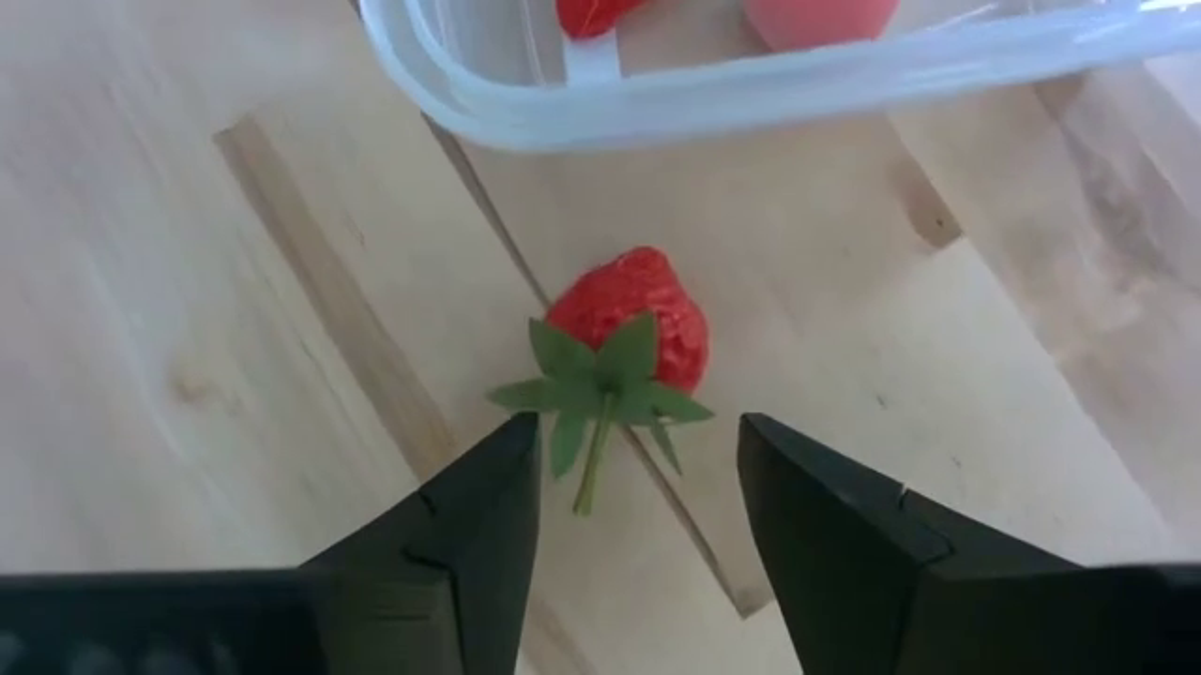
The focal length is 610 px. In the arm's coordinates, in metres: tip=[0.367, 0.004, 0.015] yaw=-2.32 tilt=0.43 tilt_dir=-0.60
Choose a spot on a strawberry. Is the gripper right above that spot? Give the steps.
Strawberry: at (631, 336)
Going straight down, the gripper lands at: (654, 434)
Gap right in the picture ~ -0.005 m
Gap up in the picture ~ 0.019 m
Picture right, in the arm's axes = (cos(yaw), sin(yaw)) = (cos(-2.32), sin(-2.32)) = (-0.681, -0.732)
Picture up, in the arm's axes = (-sin(yaw), cos(yaw)) = (0.732, -0.681)
Move = gap right * picture right + gap up * picture up = -0.005 * (-0.681, -0.732) + 0.019 * (0.732, -0.681) = (0.017, -0.009) m
Goal = tip + move = (0.367, 0.004) + (0.017, -0.009) = (0.384, -0.005) m
Length of the move = sqrt(0.017**2 + (-0.009)**2) = 0.019 m
Lined up (within 0.02 m)? 0.019 < 0.02, so yes
